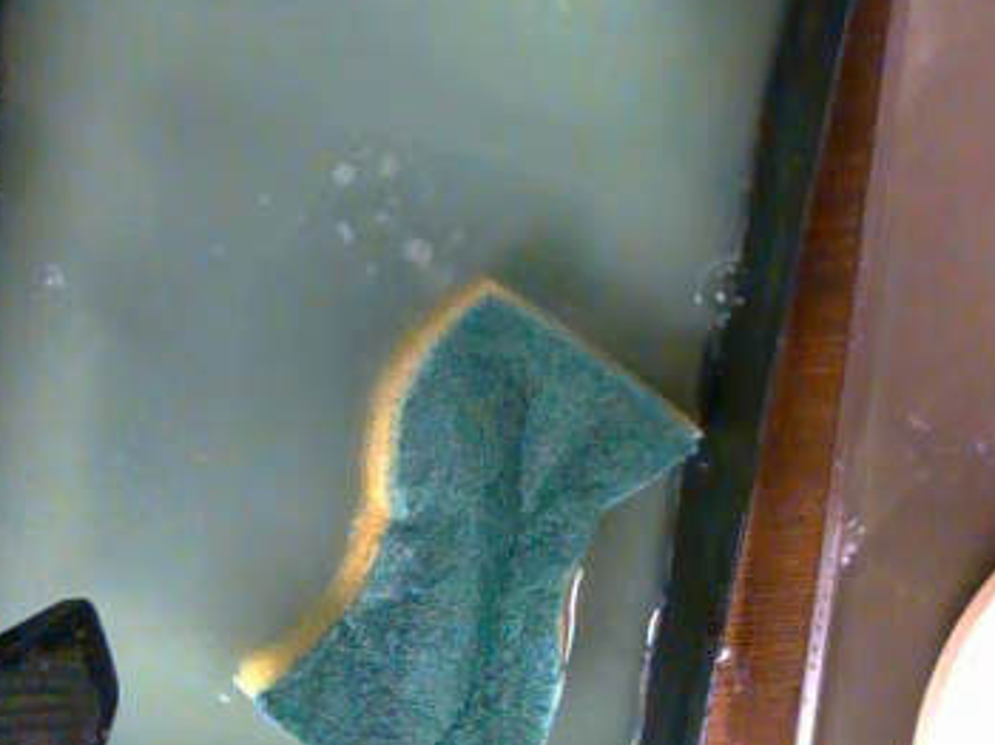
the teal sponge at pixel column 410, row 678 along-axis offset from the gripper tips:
8cm
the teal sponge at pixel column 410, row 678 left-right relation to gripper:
left
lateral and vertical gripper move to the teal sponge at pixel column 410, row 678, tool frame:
left: 4cm, down: 10cm
